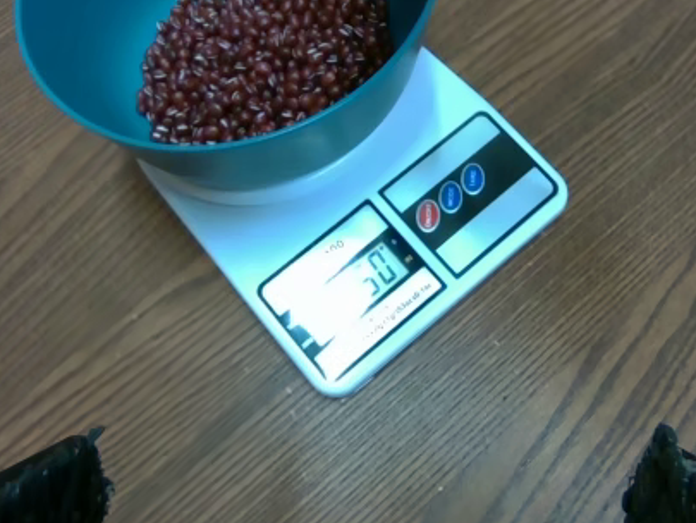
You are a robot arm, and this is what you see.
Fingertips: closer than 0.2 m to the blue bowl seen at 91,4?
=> no
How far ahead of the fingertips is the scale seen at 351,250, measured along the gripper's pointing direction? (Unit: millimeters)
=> 165 mm ahead.
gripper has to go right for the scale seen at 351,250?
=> no
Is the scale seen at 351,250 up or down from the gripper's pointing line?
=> It's down in the gripper's frame.
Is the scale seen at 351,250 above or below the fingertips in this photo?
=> The scale seen at 351,250 appears above the fingertips in the photo.
